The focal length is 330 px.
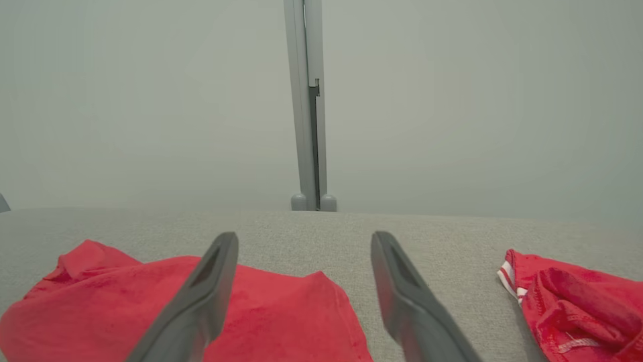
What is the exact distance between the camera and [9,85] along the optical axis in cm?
80.8

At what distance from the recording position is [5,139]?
879mm

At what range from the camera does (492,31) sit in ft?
2.081

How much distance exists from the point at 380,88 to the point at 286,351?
1.952 ft

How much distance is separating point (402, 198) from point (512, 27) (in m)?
0.385

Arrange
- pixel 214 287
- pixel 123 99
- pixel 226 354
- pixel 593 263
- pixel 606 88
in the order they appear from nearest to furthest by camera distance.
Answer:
pixel 214 287 → pixel 226 354 → pixel 593 263 → pixel 606 88 → pixel 123 99

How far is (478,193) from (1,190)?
137.9 cm

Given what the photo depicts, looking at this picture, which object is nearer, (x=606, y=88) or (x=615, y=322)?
(x=615, y=322)

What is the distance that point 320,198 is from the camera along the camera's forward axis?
0.847 metres

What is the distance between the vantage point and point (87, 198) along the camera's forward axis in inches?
36.56

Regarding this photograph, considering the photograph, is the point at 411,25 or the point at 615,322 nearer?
the point at 615,322

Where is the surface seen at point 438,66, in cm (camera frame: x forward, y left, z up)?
(66.9, -22.1, 21.8)

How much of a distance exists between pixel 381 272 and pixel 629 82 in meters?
0.791

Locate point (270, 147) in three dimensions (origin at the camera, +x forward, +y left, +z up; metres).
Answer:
(0.791, 0.123, 0.080)

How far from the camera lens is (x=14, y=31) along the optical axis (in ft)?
2.454

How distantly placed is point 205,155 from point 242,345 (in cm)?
68.5

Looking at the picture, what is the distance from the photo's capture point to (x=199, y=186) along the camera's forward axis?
860 mm

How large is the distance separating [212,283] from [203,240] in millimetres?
349

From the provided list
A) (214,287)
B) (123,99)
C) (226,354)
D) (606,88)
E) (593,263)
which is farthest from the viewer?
(123,99)

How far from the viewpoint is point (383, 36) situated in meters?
0.661

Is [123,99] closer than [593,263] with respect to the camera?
No

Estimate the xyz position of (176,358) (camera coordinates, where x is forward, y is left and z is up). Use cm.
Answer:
(5.8, 2.8, -3.4)

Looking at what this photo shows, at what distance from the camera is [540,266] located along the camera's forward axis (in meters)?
0.304
